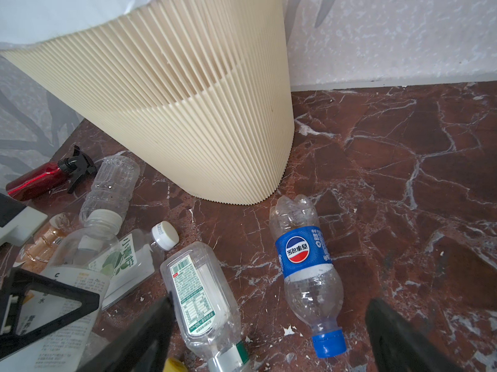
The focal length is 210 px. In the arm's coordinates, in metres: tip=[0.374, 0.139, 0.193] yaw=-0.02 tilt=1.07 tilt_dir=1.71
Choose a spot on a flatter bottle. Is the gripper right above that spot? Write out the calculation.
Flatter bottle: at (131, 260)
Spot straight below the gripper: (303, 321)
Error right in the picture ≈ -0.229 m
Error up in the picture ≈ 0.071 m
Picture right, in the arm's axes = (cos(yaw), sin(yaw)) = (cos(-0.02), sin(-0.02)) = (1.000, -0.020)
Picture up, in the arm's axes = (-sin(yaw), cos(yaw)) = (0.020, 1.000)
Move = error right × picture right + error up × picture up = -0.229 × (1.000, -0.020) + 0.071 × (0.020, 1.000) = (-0.228, 0.076) m
New position = tip + move = (0.374, 0.139) + (-0.228, 0.076) = (0.146, 0.215) m
Distance to move = √((-0.228)² + 0.076²) = 0.240 m
Lined up (within 0.02 m)? 0.240 ≥ 0.02, so no
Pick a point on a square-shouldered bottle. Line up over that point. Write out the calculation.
Square-shouldered bottle: at (199, 296)
Spot straight below the gripper: (303, 321)
Error right in the picture ≈ -0.106 m
Error up in the picture ≈ 0.023 m
Picture right, in the arm's axes = (cos(yaw), sin(yaw)) = (cos(-0.02), sin(-0.02)) = (1.000, -0.020)
Picture up, in the arm's axes = (-sin(yaw), cos(yaw)) = (0.020, 1.000)
Move = error right × picture right + error up × picture up = -0.106 × (1.000, -0.020) + 0.023 × (0.020, 1.000) = (-0.106, 0.025) m
New position = tip + move = (0.374, 0.139) + (-0.106, 0.025) = (0.268, 0.164) m
Distance to move = √((-0.106)² + 0.025²) = 0.109 m
Lined up already (within 0.02 m)? 0.109 ≥ 0.02, so no
